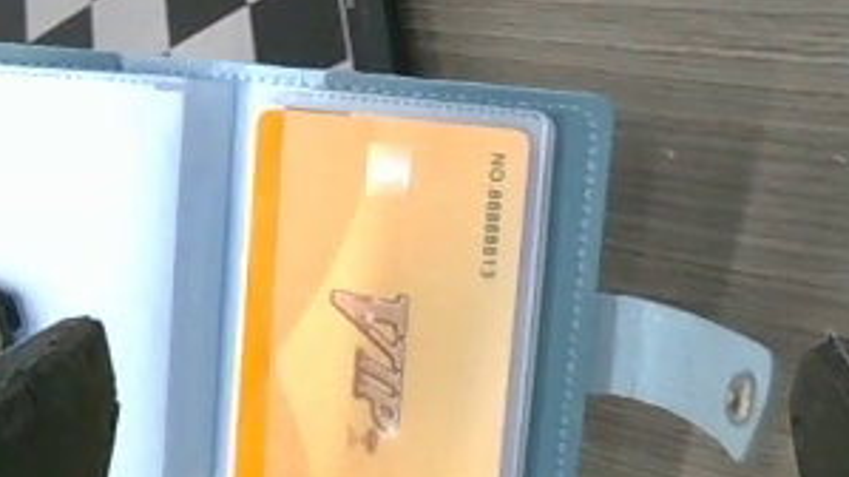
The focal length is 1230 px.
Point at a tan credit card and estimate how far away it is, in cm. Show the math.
Location: (390, 197)
Edges: (242, 317), (514, 337)
Apparent size = sqrt((514 - 242)^2 + (337 - 317)^2) = 273 px
Physical size: about 5.4 cm
Depth = focal length * physical size / apparent size = 1230 * 5.4 / 273 = 24.3 cm
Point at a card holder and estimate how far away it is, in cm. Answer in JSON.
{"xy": [313, 231], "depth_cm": 24.1}
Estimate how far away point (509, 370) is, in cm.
24.1
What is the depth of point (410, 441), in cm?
24.4
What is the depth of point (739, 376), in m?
0.228
